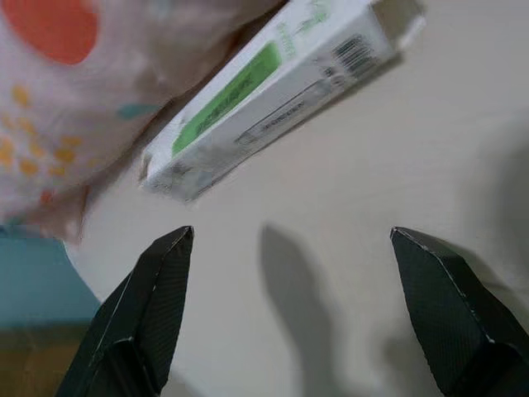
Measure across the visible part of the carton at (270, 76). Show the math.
True span ≈ 4.0 cm
Edges: (248, 43), (301, 121)
Apparent span = √((301 − 248)² + (121 − 43)²) = 94 px
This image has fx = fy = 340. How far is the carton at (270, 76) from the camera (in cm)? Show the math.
Depth = focal length × true span / apparent span = 340 × 4.0 / 94 = 14.5 cm
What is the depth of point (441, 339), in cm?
7.9
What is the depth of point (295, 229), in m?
0.143
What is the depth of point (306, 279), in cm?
13.6
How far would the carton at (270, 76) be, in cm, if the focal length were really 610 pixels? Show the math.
Depth = focal length × true span / apparent span = 610 × 4.0 / 94 = 26.0 cm
